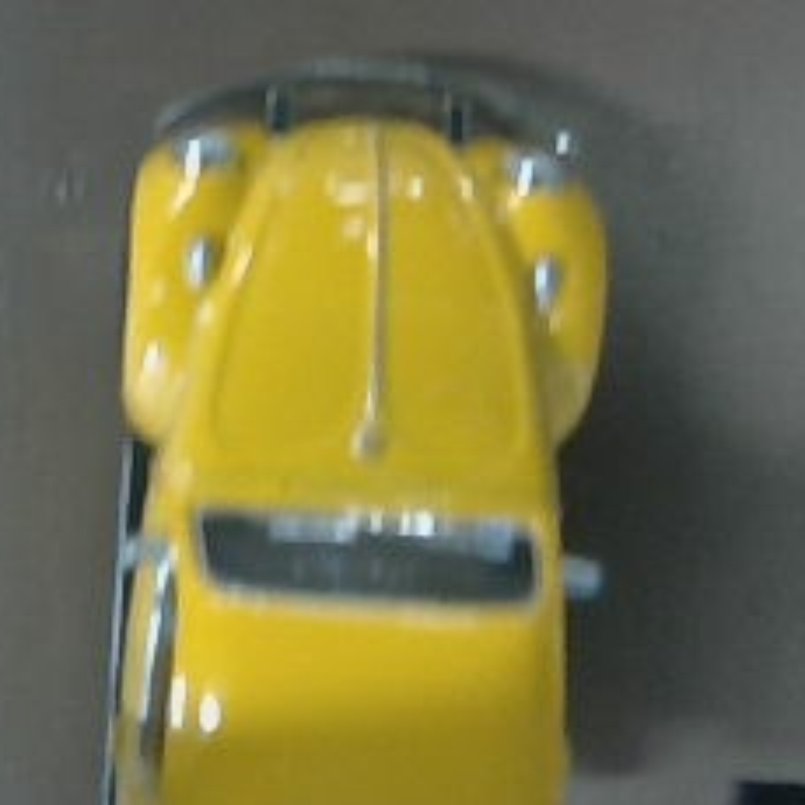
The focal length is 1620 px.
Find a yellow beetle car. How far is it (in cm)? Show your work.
Location: (365, 243)
Edges: (119, 581), (566, 609)
Apparent size = sqrt((566 - 119)**2 + (609 - 581)**2) = 448 px
Actual size ~ 4.1 cm
Depth = focal length * actual size / apparent size = 1620 * 4.1 / 448 = 14.8 cm
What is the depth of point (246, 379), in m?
0.15
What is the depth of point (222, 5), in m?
0.18
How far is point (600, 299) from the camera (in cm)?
15.9
